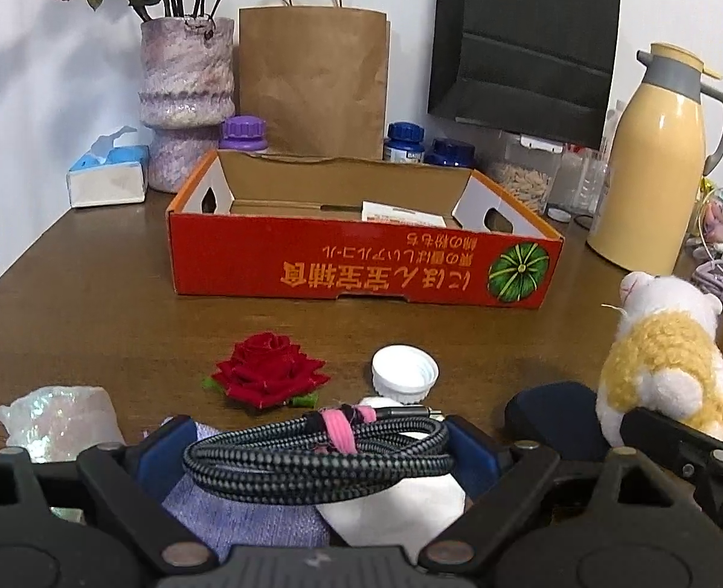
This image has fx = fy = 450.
Prompt: how much farther is point 580,214 compared to point 387,298
Response: around 357 millimeters

Prompt: Tell me how far into the scene point 180,111 sits, measured from the camera.
Response: around 493 millimeters

Prompt: Under 300 millimeters from the camera, point 160,214?
Response: no

